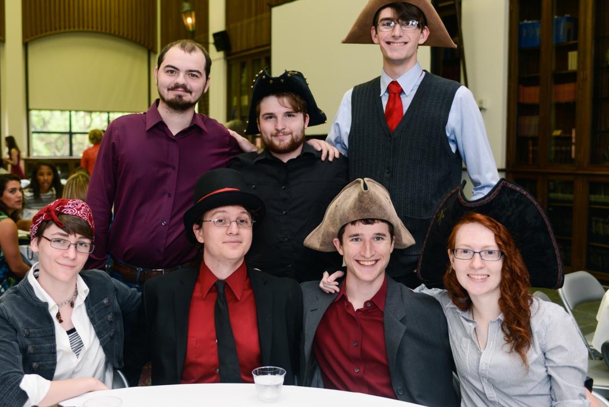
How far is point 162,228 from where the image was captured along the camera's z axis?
248 centimetres

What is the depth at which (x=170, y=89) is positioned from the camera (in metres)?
2.46

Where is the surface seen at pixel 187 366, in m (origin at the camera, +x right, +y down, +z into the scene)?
(-0.38, 0.53, 2.03)

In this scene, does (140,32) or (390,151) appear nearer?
(390,151)

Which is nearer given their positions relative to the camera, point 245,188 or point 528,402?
point 528,402

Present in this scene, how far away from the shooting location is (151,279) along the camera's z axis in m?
2.14

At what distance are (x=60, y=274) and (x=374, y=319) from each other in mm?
999

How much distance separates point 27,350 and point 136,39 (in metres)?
12.4

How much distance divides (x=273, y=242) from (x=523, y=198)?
3.11 ft

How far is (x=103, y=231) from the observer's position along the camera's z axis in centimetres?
251

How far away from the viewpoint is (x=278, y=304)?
2091 mm

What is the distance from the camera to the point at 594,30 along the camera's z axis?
19.6 feet

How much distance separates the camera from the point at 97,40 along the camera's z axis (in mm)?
13010

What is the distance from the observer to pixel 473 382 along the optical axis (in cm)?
186

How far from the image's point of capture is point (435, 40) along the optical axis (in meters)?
2.67

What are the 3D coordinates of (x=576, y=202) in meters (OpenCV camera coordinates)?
(2.67, -0.01, 6.24)

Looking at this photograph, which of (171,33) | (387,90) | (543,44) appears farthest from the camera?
(171,33)

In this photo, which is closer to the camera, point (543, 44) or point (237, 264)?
point (237, 264)

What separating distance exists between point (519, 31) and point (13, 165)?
25.4 ft

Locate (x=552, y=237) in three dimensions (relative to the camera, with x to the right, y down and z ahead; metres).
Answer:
(0.72, 0.10, 1.85)

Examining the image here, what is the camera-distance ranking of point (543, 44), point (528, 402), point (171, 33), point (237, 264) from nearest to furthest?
point (528, 402) → point (237, 264) → point (543, 44) → point (171, 33)

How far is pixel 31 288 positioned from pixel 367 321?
3.47 ft

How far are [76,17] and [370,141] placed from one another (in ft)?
38.6
